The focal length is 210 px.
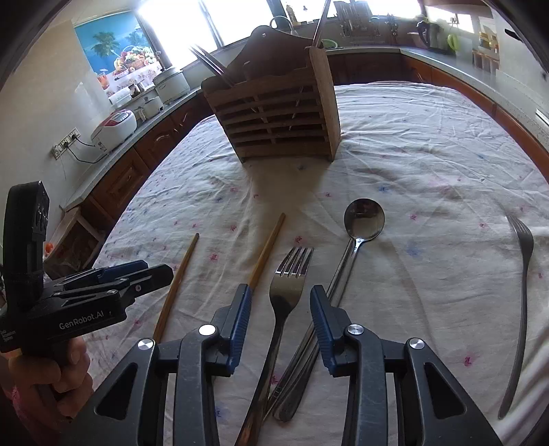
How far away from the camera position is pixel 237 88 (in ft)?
0.66

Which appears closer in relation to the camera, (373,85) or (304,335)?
(304,335)

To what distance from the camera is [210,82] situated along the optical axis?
21.5 cm

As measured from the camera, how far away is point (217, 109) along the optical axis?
0.24 m

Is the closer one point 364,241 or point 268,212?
point 364,241

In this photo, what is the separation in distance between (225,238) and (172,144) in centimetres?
126.3

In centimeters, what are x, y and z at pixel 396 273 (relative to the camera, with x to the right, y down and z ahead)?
(8.7, 2.8, 13.8)

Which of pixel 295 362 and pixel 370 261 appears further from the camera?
pixel 370 261

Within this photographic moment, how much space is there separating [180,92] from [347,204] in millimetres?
1837

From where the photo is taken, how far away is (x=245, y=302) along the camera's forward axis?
0.332 ft

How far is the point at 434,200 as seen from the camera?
6.38 inches

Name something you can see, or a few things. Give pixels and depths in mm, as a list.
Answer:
- fork (286,298): 144 mm
- spoon (364,218): 161 mm
- rice cooker (114,128): 849 mm
- wooden holder (278,120): 225 mm

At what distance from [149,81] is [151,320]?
2405 millimetres

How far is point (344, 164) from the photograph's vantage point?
0.756 ft

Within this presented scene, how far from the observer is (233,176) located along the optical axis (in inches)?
11.08

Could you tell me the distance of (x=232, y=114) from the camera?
0.24 metres

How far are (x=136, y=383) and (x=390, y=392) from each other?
0.13 meters

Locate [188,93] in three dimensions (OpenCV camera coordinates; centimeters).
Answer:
(-73.6, -115.3, 132.0)
